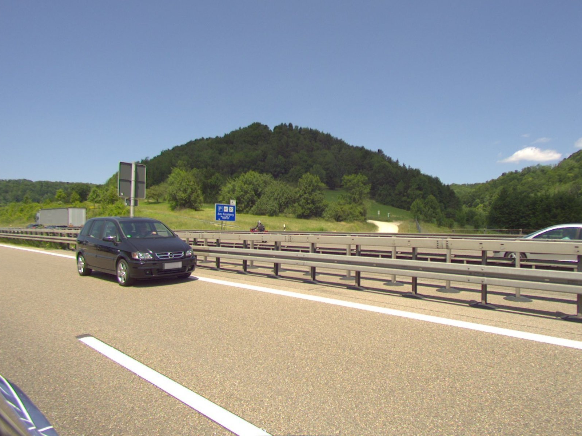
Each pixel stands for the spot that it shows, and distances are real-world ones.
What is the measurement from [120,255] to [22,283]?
9.62 feet

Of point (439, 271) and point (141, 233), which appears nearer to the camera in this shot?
point (439, 271)

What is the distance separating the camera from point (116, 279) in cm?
881

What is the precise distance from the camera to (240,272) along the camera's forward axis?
1135 centimetres

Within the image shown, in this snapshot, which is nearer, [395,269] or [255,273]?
[395,269]

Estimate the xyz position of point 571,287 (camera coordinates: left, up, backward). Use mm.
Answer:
(-4041, -976, -5088)

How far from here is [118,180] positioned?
17.1 m

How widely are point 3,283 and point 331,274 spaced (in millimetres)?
8640

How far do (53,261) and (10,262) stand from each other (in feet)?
5.08

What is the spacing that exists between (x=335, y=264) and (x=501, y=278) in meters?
3.36

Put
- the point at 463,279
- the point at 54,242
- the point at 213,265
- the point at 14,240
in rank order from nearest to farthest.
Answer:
the point at 463,279 → the point at 213,265 → the point at 54,242 → the point at 14,240

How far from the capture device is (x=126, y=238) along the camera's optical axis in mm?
9757

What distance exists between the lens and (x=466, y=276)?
6157mm

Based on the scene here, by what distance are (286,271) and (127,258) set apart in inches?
191

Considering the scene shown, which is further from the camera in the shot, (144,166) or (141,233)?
(144,166)

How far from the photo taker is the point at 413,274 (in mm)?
6744

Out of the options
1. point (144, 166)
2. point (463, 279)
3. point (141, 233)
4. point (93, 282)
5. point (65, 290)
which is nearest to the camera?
point (463, 279)

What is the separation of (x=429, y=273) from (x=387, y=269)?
84 cm

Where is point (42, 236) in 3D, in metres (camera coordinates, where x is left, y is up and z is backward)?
(16.99, -1.25, -25.48)

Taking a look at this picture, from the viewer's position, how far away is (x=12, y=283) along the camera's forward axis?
9.40 metres

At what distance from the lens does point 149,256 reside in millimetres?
9013

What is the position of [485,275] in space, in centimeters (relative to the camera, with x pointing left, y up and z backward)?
(-325, -93, -595)

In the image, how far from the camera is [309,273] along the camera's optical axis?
10.5 metres
